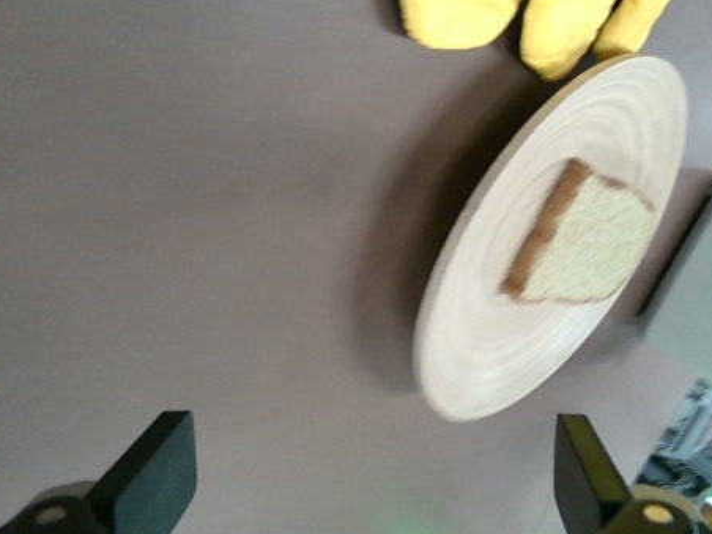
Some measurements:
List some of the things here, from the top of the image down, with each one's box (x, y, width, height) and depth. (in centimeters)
round wooden plate: [414, 55, 273, 366], 46.0 cm
bread slice: [502, 159, 155, 145], 48.0 cm

